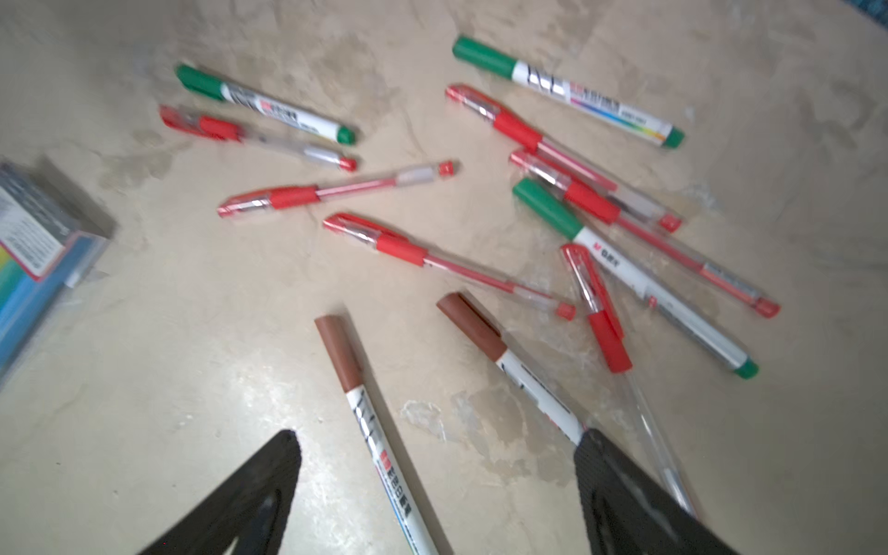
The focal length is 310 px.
**Question:** How distant is the green-capped marker at (624, 116) from the gripper fingertips? (in cm) Use a full sentence.
**Answer:** The green-capped marker at (624, 116) sits 18.7 centimetres from the gripper's fingertips.

**Question:** sideways and vertical correction to aim the gripper at the pen at (343, 224)? (in cm) Use a full sentence.
**Answer:** Depth aside, aligning with the pen at (343, 224) needs a move of 5.4 centimetres left and 2.8 centimetres up.

**Question:** What's the spacing between the jaw tips and the brown cap at (331, 328)? (in cm) Use a full sentence.
**Answer:** Distance from the claw tips to the brown cap at (331, 328) is estimated at 10.5 centimetres.

**Question:** What forward advance puts the fingertips level with the pen at (343, 224)? (in cm) Use a full sentence.
**Answer:** The fingertips would come level with the pen at (343, 224) after a forward move of 11.7 centimetres.

